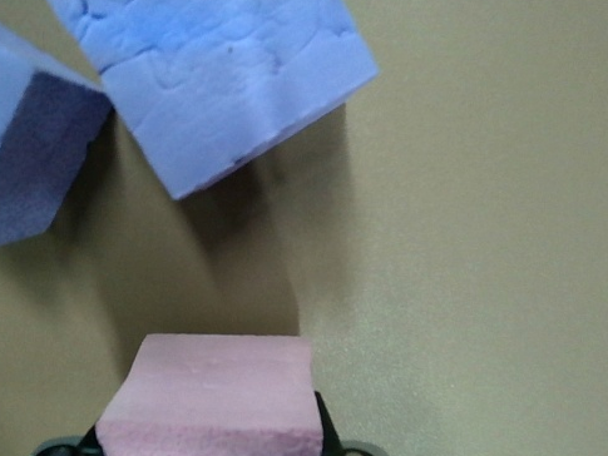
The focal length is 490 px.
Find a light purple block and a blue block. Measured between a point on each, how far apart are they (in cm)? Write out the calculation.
Light purple block: at (209, 435), depth ≈ 12.0 cm
Blue block: at (223, 44), depth ≈ 11.4 cm
Difference across the image ≈ 9.4 cm
Depth difference = 12.0 − 11.4 = 0.6 cm
Total distance = √(difference across the image² + depth difference²) = √(9.4² + 0.6²) = 9.4 cm
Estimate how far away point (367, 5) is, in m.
0.166
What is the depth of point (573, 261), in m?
0.178
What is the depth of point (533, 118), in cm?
16.9
